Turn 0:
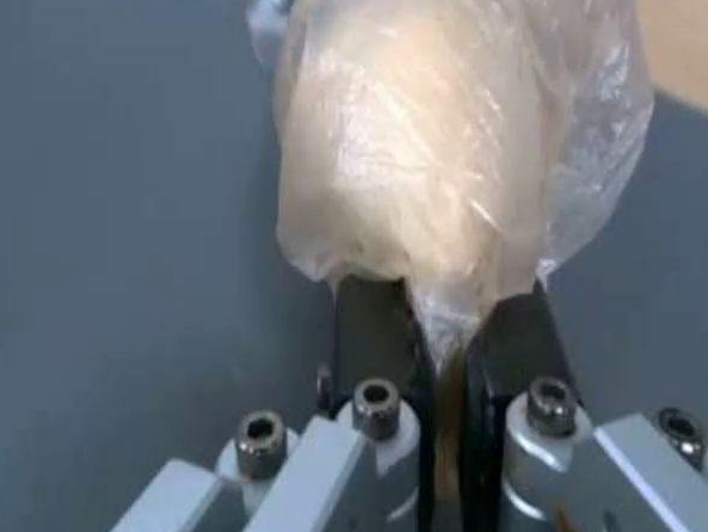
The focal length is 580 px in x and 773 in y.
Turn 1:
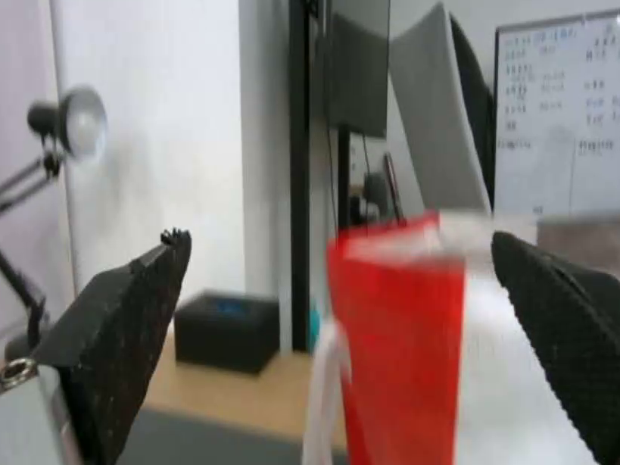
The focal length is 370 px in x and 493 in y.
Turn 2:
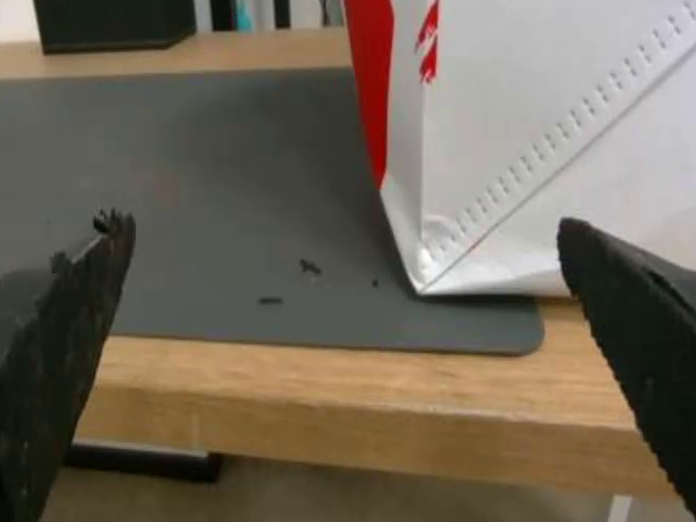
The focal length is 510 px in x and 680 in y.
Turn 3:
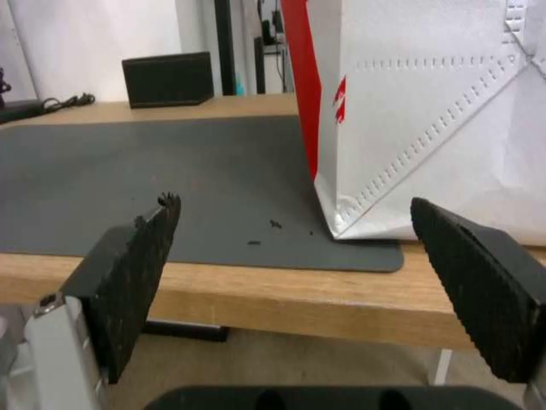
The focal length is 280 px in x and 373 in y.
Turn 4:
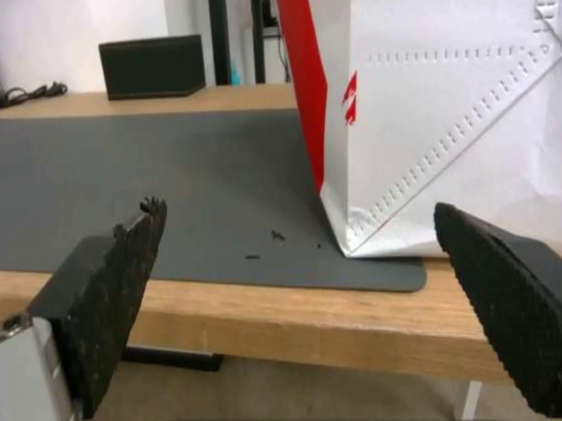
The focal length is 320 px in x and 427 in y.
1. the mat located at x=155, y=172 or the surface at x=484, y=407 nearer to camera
the mat located at x=155, y=172
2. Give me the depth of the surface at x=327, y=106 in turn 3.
roughly 219 mm
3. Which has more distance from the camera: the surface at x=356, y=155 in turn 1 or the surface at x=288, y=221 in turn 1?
the surface at x=356, y=155 in turn 1
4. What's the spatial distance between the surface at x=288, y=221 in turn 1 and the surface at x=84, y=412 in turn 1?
roughly 993 mm
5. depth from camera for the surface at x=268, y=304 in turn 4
roughly 220 mm
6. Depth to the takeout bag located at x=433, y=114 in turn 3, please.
roughly 194 mm
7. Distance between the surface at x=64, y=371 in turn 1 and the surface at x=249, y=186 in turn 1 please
roughly 815 mm
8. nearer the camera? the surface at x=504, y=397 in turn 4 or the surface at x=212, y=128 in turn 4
the surface at x=212, y=128 in turn 4
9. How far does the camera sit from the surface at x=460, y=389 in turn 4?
roughly 1002 mm
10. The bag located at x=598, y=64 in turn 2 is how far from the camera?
roughly 201 mm
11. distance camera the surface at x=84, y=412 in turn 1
roughly 76 mm
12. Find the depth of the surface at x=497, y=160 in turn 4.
roughly 204 mm
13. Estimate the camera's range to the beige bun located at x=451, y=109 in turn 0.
roughly 110 mm
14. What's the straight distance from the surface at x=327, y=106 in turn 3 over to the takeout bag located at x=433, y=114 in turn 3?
roughly 75 mm
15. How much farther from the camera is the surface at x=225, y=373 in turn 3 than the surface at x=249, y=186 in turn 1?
202 mm
